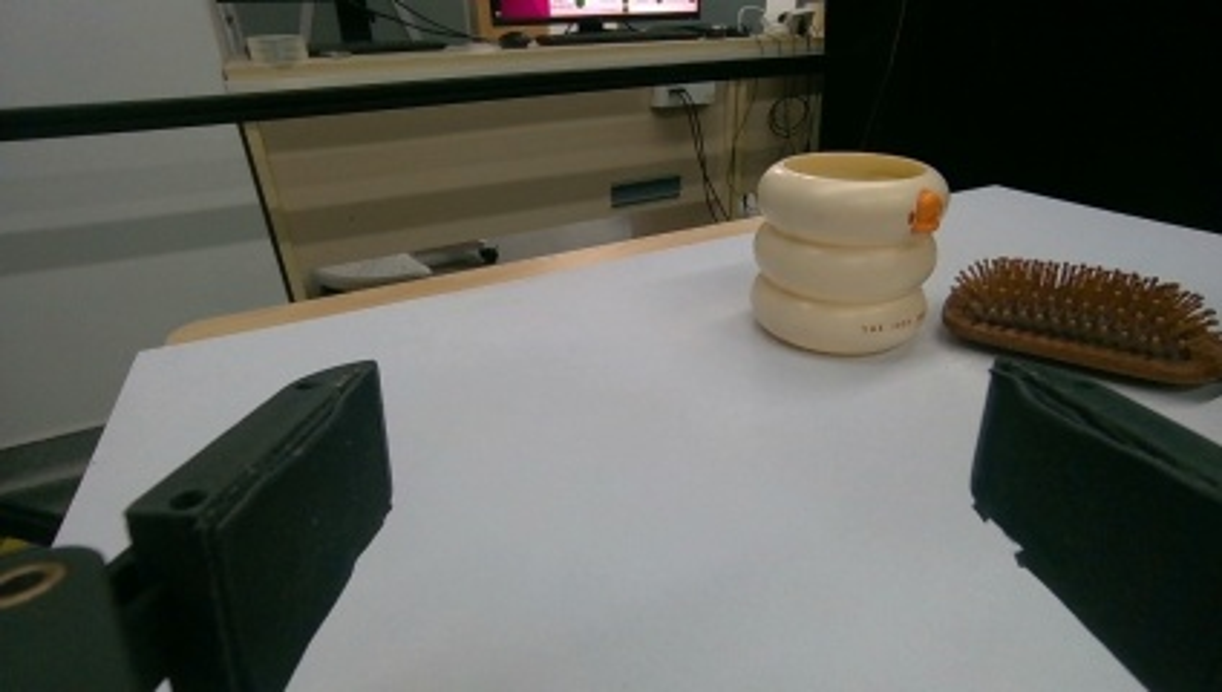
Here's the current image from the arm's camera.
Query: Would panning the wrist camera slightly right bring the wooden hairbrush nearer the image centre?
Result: yes
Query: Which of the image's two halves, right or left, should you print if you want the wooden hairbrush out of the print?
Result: left
